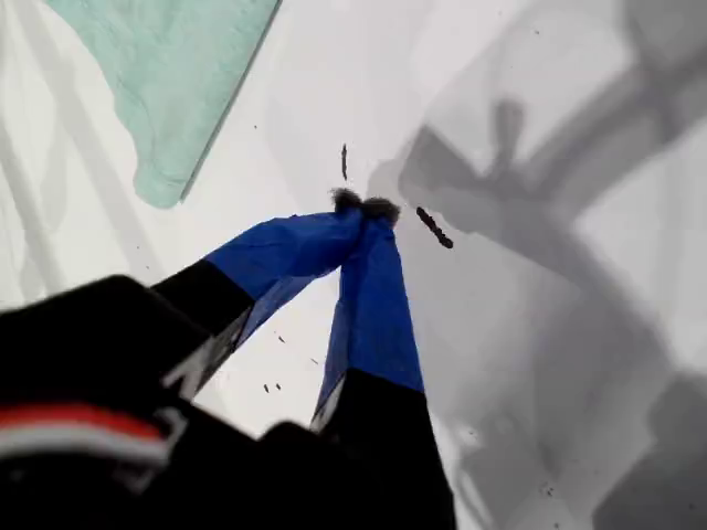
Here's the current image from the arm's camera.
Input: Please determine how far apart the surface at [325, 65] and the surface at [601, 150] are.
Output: 9.1 centimeters
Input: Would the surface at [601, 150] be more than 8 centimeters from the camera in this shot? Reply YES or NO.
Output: YES
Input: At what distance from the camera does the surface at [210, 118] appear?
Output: 21.7 centimeters
